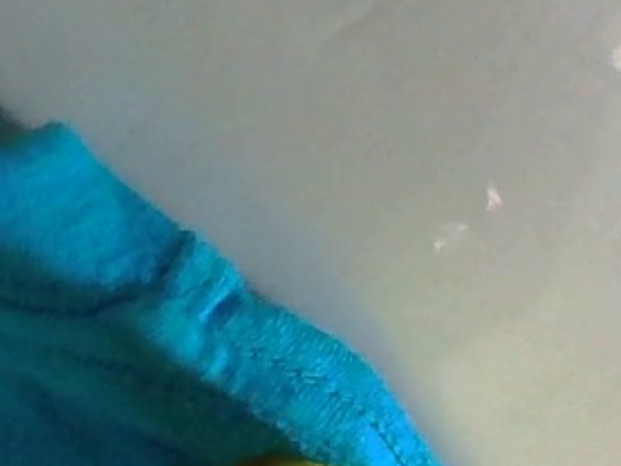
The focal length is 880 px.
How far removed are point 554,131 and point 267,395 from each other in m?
0.037

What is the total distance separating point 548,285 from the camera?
90mm

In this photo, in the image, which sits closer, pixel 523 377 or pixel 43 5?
pixel 43 5

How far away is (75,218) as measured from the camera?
79 mm

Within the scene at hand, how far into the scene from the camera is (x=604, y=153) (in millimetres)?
83

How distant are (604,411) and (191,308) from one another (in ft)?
0.156

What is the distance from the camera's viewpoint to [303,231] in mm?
86

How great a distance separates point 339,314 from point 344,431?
0.46 inches

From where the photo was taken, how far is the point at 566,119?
0.266ft

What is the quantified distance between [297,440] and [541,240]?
31mm

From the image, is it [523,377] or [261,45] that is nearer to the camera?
[261,45]

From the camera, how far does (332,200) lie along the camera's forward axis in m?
0.084

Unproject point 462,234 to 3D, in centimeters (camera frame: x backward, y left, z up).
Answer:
(-8.7, -1.5, 0.0)

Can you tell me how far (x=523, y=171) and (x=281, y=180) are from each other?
2.3 cm

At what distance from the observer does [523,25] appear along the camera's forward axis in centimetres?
7.6

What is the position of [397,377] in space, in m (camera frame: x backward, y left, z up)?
(-0.096, -0.009, -0.015)

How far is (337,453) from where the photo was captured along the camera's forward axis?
0.293ft

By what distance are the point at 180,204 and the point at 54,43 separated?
19 mm

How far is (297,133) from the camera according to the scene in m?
0.080

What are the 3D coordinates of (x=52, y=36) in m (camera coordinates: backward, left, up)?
(-0.074, 0.022, 0.017)
